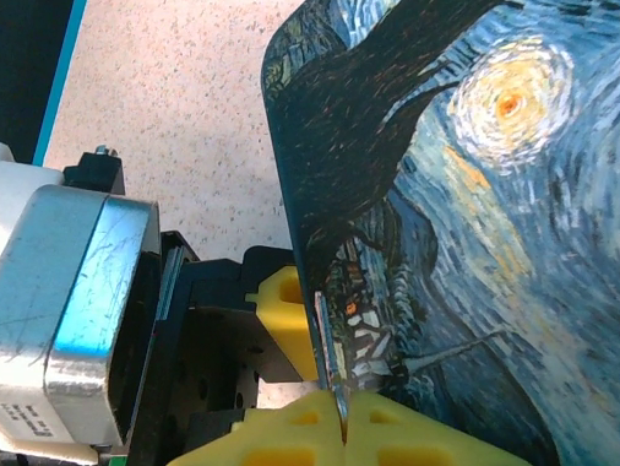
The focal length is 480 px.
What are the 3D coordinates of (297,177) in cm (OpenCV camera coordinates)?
(-0.3, -1.4, 12.1)

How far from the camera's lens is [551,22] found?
79 millimetres

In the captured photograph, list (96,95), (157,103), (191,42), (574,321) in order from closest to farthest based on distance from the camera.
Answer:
(574,321), (191,42), (157,103), (96,95)

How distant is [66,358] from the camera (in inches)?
3.21

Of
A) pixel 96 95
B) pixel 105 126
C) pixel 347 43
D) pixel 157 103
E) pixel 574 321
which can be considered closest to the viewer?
pixel 574 321

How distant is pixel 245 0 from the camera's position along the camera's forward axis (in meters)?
0.292

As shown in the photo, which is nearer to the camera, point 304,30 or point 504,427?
point 504,427

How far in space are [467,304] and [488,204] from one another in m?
0.018

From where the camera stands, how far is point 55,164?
1.634 feet

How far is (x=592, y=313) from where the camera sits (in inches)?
2.73

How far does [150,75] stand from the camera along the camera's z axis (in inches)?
14.63

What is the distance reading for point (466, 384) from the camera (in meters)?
0.082

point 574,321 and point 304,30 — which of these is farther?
point 304,30

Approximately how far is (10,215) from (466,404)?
3.66 inches

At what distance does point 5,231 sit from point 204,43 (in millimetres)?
258

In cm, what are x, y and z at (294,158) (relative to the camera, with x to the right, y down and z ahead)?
(-0.4, -1.9, 12.3)

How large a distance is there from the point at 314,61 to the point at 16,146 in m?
0.583

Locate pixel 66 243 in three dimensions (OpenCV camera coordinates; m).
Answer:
(-0.045, 0.002, 0.092)

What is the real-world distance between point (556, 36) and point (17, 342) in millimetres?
103

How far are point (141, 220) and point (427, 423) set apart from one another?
0.066 m

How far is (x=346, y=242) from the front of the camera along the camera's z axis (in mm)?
106

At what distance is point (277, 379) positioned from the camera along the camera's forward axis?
0.188 meters
